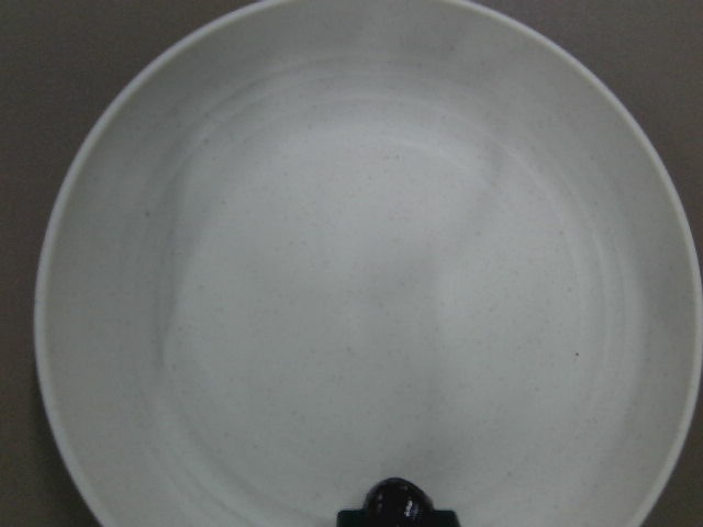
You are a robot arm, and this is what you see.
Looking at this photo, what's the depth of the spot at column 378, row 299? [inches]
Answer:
Roughly 6.8in.
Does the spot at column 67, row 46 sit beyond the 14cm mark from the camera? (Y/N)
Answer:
Y
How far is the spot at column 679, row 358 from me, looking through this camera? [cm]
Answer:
About 16.0cm.
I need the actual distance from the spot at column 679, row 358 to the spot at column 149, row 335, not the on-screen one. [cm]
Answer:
It's about 16.6cm.
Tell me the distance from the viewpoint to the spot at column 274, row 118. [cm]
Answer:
Roughly 17.5cm from the viewpoint.
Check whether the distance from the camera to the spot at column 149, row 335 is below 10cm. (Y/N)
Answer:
N
